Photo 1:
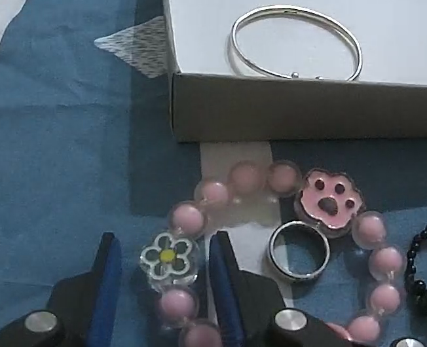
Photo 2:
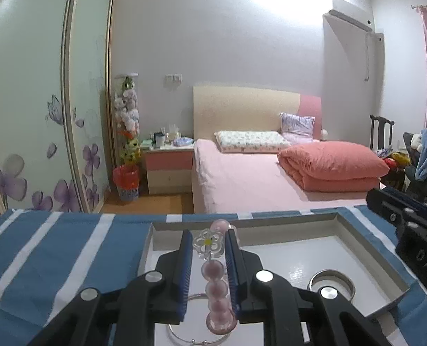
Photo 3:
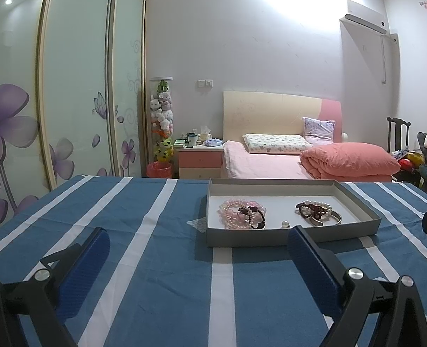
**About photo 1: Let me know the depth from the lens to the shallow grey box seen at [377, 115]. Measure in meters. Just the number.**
0.150

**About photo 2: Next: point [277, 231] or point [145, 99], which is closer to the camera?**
point [277, 231]

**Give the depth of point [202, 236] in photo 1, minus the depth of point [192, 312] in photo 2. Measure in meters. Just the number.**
-0.061

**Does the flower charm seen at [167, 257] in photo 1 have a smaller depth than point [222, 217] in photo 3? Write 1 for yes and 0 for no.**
1

